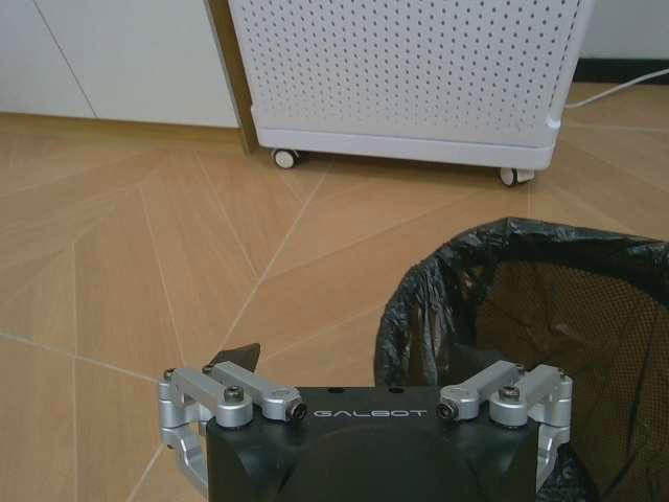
Prompt: Determine whether the bin at (544,344) is positioned at a distance of less than 20 centimetres from the camera. True or false?
Response: false

Prompt: camera to the spot at (387,76) distance pls
Response: 67.8 centimetres, roughly.

Prompt: How far back from the lens is the spot at (9,94)?
Response: Close to 104.0 centimetres.

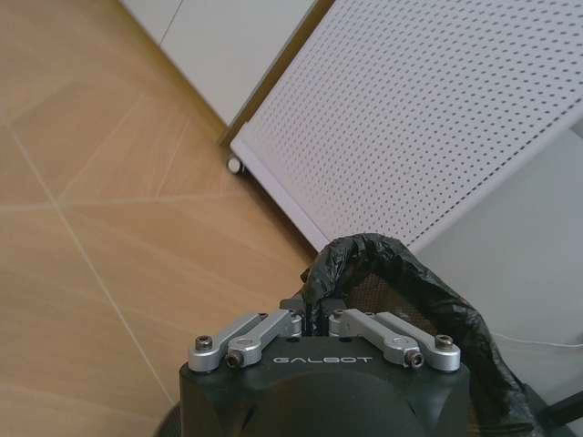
Prompt: Determine whether the spot at (567,218) is positioned at a distance of less than 220 centimetres from the camera. True or false?
Response: true

Prompt: camera to the spot at (530,196) distance pls
Response: 111.5 centimetres, roughly.

Prompt: How far back from the lens is the spot at (225,83)?
Response: Close to 103.9 centimetres.

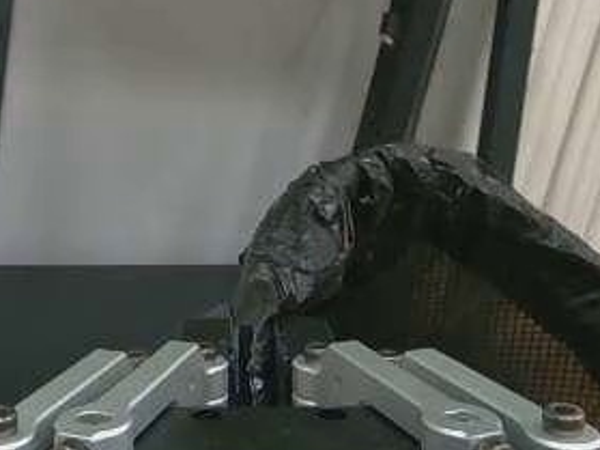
Prompt: Determine whether the spot at (510,48) is positioned at a distance of less than 44 centimetres from the camera. True or false?
Response: false

Prompt: camera to the spot at (72,259) distance pls
Response: 96.6 centimetres, roughly.

Prompt: How far back from the lens is the spot at (487,440)?
Response: Close to 13.9 centimetres.

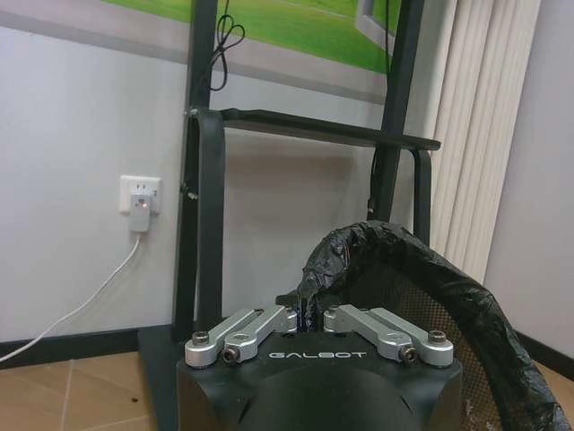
Prompt: Determine whether the spot at (130,376) is positioned at a distance of less than 150 centimetres from the camera. True or false?
Response: true

Prompt: camera to the plugged wall socket at (139,201) distance pls
Response: 77.9 centimetres, roughly.

Prompt: How far back from the lens is the spot at (548,195)?
Response: Close to 104.2 centimetres.

